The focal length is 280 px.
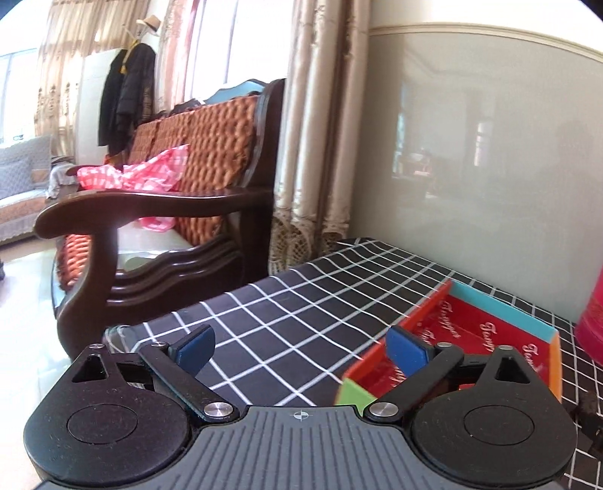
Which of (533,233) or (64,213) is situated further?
(533,233)

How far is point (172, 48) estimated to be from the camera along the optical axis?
1250mm

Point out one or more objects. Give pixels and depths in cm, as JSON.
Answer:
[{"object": "wooden armchair", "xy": [169, 204], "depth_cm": 51.0}]

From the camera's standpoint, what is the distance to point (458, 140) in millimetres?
466

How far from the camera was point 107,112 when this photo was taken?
4.902 ft

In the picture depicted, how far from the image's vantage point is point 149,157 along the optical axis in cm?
130.9

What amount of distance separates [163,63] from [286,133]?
1487 millimetres

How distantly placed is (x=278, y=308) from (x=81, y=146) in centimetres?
290.4

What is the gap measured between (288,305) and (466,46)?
620 mm

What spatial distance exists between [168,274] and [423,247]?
0.584 meters

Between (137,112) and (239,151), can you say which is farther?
(137,112)

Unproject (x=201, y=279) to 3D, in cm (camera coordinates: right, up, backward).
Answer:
(-24.2, -4.5, -65.7)

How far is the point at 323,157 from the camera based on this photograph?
56.8cm

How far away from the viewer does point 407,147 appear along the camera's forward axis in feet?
1.801

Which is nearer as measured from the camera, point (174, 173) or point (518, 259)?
point (518, 259)

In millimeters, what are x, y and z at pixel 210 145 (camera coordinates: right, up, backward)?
(-285, 366, -810)

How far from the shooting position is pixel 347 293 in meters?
0.382

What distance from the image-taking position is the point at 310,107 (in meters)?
0.520
